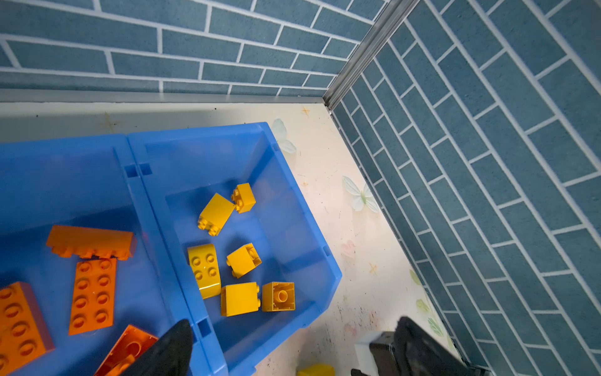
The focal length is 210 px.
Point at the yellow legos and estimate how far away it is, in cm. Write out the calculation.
Position in the image: (240, 260)
Edges: (231, 268), (256, 252)
Size in pixels = sqrt((256 - 231)^2 + (268 - 252)^2) = 30 px
True size: about 4.0 cm
Depth = focal length * true size / size in pixels = 210 * 4.0 / 30 = 28.0 cm
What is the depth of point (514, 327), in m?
0.44
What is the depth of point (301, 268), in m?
0.28
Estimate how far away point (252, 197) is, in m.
0.32
